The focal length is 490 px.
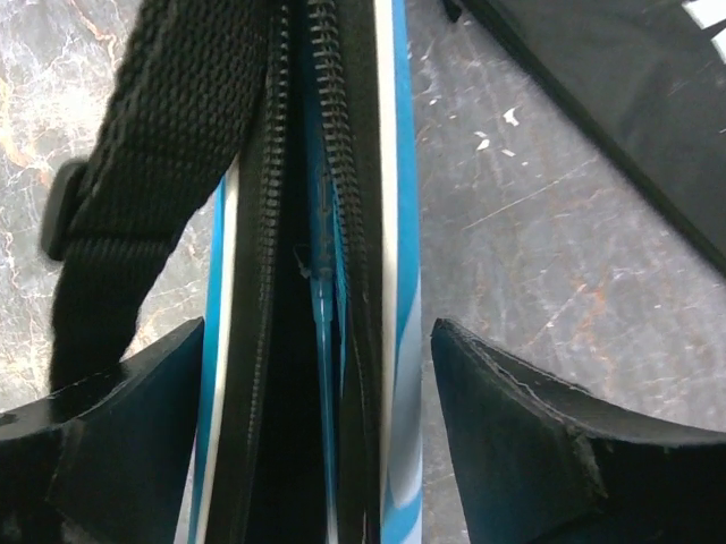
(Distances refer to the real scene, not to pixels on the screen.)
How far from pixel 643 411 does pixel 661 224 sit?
0.130 metres

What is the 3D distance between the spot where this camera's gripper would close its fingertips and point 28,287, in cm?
22.1

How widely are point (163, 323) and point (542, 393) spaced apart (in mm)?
250

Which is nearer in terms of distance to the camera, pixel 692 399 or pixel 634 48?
pixel 634 48

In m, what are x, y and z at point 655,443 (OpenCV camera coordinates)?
(0.032, 0.019, 0.056)

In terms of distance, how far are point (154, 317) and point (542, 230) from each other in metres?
0.253

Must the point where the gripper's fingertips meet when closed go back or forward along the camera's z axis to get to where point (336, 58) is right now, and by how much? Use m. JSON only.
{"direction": "back", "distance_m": 0.053}

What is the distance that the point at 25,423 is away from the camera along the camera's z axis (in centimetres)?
6.9

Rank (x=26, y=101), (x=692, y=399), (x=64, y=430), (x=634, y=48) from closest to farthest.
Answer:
(x=64, y=430) → (x=26, y=101) → (x=634, y=48) → (x=692, y=399)

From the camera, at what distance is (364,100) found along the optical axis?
0.321 feet

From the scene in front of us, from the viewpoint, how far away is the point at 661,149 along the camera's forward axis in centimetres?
32.2

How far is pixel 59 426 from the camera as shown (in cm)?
6.7

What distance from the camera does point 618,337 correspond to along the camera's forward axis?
34.7 centimetres

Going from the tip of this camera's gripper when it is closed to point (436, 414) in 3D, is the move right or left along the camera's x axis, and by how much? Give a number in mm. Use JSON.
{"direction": "right", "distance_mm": 61}

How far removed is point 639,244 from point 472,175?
127mm

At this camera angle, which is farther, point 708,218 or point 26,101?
point 708,218

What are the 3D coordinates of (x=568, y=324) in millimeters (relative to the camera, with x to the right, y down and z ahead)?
(137, 35, 339)

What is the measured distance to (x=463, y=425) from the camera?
12.1 centimetres

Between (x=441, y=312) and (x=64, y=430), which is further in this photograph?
(x=441, y=312)

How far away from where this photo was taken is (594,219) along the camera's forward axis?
337 mm

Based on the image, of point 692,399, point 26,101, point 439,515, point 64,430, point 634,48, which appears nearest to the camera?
point 64,430

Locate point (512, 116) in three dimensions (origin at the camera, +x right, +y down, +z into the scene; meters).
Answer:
(0.094, -0.099, 0.320)

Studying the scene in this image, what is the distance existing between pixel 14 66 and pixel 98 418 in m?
0.280

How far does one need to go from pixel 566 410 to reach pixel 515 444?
0.012 m

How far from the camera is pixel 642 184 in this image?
33.3cm

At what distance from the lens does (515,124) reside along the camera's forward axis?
1.052 feet

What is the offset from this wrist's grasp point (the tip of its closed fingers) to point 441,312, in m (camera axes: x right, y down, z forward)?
(0.063, 0.009, 0.173)
